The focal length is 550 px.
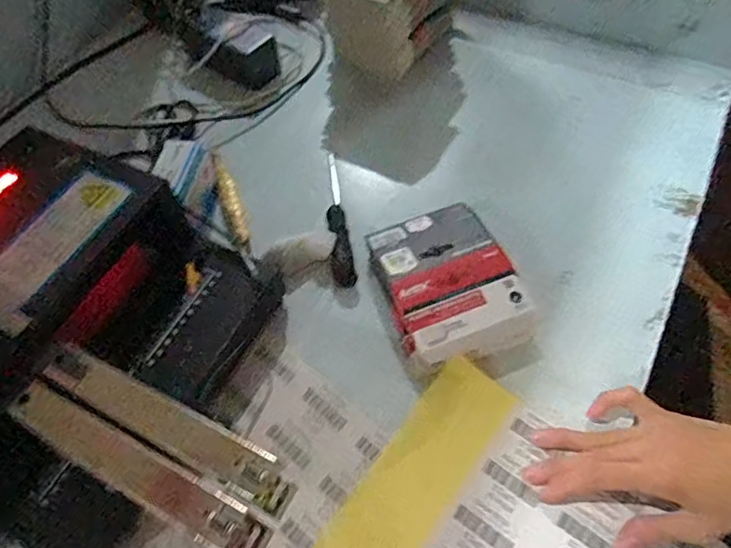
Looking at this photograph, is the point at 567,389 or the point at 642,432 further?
the point at 567,389

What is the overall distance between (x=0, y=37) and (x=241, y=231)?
39.1 centimetres

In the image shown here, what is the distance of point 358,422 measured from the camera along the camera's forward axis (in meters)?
0.438

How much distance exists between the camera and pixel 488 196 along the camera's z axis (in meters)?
0.540

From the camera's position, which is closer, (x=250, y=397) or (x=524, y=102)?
(x=250, y=397)

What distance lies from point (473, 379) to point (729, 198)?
737mm

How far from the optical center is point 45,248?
397 millimetres

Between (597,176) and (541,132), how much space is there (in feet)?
0.255

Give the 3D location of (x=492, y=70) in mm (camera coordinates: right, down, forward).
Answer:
(153, -245, 659)

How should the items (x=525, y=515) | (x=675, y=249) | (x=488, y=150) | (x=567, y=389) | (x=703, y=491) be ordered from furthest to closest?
1. (x=488, y=150)
2. (x=675, y=249)
3. (x=567, y=389)
4. (x=525, y=515)
5. (x=703, y=491)

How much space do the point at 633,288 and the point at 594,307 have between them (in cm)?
4.2

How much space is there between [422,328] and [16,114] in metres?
0.554

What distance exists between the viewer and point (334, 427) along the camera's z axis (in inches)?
17.20

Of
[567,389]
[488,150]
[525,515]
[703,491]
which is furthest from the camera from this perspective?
[488,150]

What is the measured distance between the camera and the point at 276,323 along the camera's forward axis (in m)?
0.485

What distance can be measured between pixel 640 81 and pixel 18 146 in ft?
2.105

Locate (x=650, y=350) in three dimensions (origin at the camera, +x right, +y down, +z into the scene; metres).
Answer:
(0.233, 0.063, 0.451)

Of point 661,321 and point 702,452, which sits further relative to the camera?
point 661,321

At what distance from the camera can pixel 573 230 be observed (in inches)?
20.56

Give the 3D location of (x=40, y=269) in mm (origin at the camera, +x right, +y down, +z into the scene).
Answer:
(-229, -3, 383)

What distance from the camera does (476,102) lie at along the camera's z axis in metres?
0.632

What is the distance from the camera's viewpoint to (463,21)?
688 mm

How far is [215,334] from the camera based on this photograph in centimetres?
45.9
